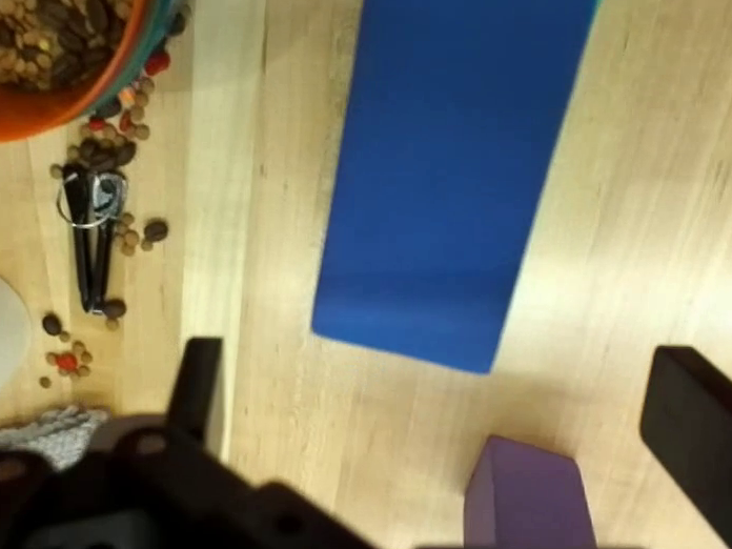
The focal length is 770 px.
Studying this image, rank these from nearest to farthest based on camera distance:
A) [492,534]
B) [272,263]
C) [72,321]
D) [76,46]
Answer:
[76,46] → [492,534] → [272,263] → [72,321]

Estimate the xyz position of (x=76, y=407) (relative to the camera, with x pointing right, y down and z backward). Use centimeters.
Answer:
(-13.8, 6.3, -35.6)

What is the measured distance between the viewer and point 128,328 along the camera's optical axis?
13.30 inches

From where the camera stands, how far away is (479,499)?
31.8cm

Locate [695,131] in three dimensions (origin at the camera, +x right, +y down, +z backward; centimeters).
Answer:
(11.2, -4.9, -27.6)

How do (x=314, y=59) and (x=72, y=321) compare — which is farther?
(x=72, y=321)

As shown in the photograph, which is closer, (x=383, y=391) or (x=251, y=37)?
(x=251, y=37)

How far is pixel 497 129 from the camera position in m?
0.132

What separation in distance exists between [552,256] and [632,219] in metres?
0.031

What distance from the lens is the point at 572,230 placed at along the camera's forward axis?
295 millimetres

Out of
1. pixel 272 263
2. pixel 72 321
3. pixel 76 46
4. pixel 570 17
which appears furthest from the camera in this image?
pixel 72 321

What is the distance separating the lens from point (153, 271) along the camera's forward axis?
32.5 centimetres

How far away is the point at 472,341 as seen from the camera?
14.9cm

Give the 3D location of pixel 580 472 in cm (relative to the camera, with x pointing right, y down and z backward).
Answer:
(8.7, 8.1, -32.4)

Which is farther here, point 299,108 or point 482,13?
point 299,108

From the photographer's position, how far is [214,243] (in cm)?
31.5

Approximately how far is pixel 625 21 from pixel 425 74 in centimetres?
16.2

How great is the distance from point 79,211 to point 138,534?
22.8 centimetres

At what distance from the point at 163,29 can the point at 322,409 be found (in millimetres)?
174

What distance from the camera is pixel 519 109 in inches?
5.13

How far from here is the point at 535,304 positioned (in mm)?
308

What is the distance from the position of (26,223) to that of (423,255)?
24.2 centimetres

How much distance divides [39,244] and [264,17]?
0.467ft
